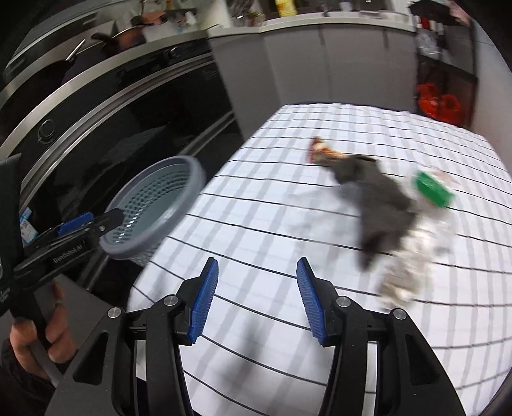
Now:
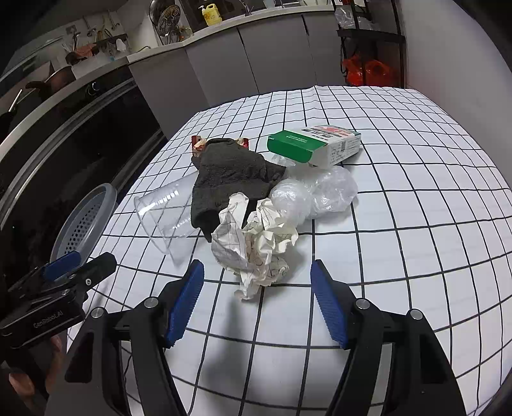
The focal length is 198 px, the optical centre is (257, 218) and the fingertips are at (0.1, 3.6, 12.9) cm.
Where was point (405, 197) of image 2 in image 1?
[479, 245]
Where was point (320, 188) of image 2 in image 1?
[440, 227]
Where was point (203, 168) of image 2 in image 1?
[365, 185]
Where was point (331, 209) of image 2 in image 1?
[442, 244]
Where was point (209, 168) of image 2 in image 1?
[369, 187]
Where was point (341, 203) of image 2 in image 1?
[447, 240]
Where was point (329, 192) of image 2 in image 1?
[443, 231]
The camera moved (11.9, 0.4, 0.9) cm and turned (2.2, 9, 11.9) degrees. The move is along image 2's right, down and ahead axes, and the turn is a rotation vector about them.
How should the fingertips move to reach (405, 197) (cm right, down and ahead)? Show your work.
Same point in image 1: (479, 245)
Lens distortion: too large to triangulate
Depth by eye: about 15.8 cm
Right of the camera: about 15.1 cm
Down from the camera: about -2.2 cm
From the fingertips = (right, down, depth) - fingertips = (15.1, -2.2, 15.8) - (0.1, 3.6, 12.9) = (15.0, -5.8, 2.9) cm
If I closed now, would that point be between the fingertips? no
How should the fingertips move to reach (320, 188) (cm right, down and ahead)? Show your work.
Same point in image 1: (440, 227)
Lens distortion: too large to triangulate
Depth by eye: about 15.6 cm
Right of the camera: about 5.2 cm
Down from the camera: about -2.5 cm
From the fingertips = (right, down, depth) - fingertips = (5.2, -2.5, 15.6) - (0.1, 3.6, 12.9) = (5.1, -6.1, 2.7) cm
If I closed now, would that point be between the fingertips? no
